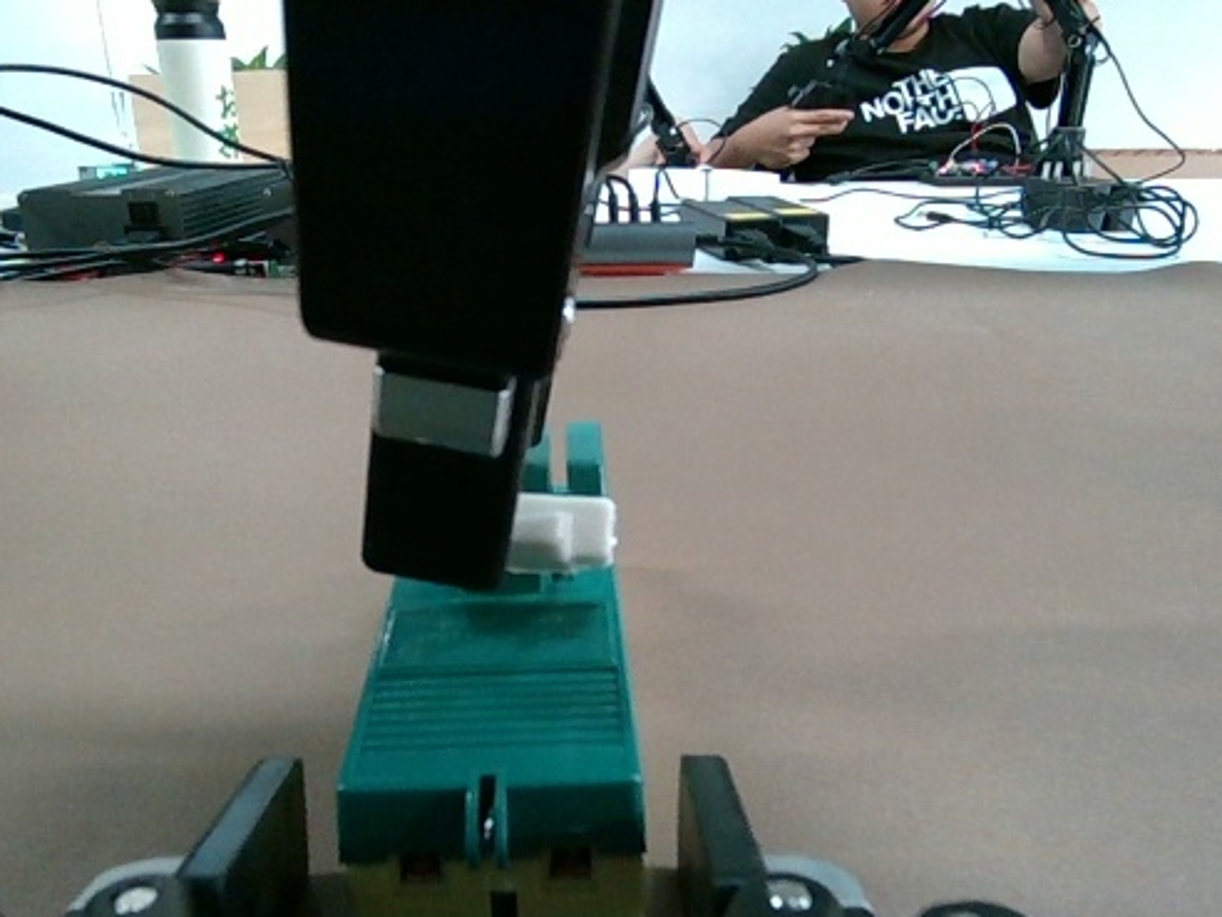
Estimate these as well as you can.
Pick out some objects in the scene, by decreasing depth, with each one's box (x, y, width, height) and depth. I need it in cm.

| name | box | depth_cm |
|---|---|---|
| black power adapter | [1021, 176, 122, 58] | 86.0 |
| black power adapter | [735, 196, 95, 62] | 72.9 |
| black power adapter | [678, 199, 102, 62] | 72.7 |

